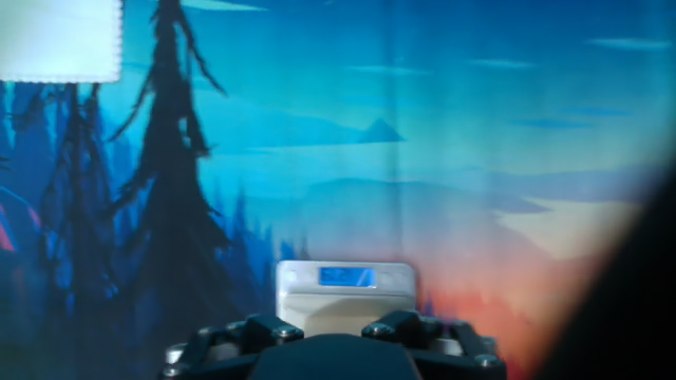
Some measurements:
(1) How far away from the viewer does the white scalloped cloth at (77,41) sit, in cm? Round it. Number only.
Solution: 39
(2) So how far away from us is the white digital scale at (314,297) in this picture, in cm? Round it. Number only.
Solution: 38
